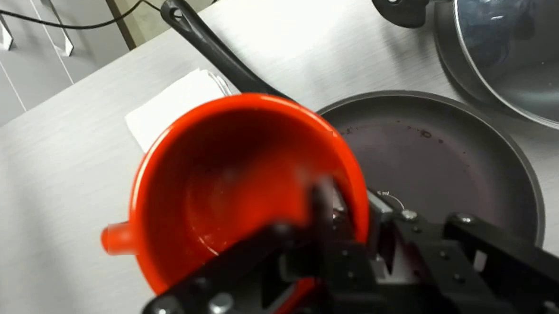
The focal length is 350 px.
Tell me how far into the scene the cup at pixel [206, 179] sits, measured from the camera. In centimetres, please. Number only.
20.2

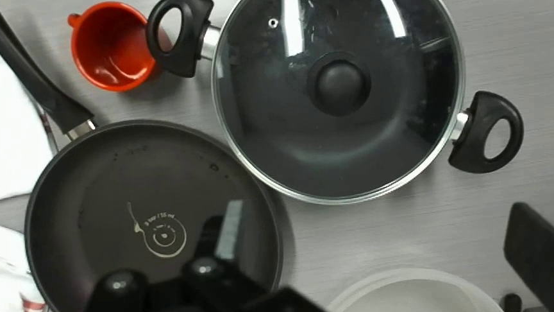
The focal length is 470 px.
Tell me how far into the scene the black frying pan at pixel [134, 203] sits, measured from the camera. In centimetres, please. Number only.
61.1

